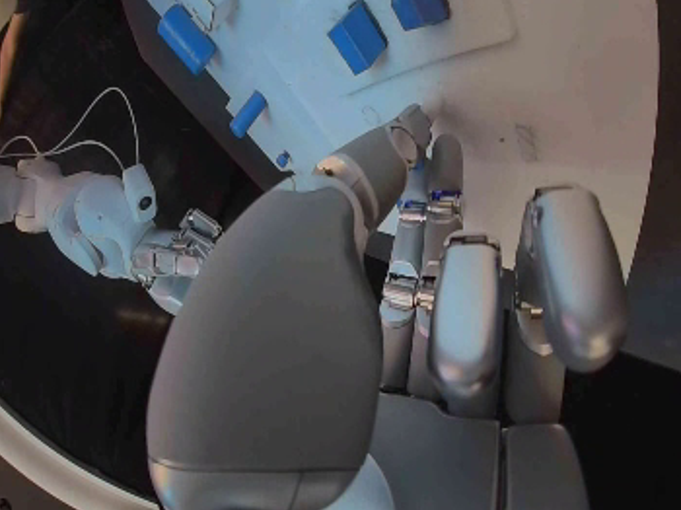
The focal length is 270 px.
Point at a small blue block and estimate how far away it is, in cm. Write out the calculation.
Location: (358, 37)
Opposite edges: (344, 16), (375, 62)
Apparent size = sqrt((375 - 344)**2 + (62 - 16)**2) = 55 px
Actual size ~ 2.1 cm
Depth = focal length * actual size / apparent size = 270 * 2.1 / 55 = 10.3 cm
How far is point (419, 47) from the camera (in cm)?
10.7
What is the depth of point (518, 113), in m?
0.11
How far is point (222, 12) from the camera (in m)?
0.16
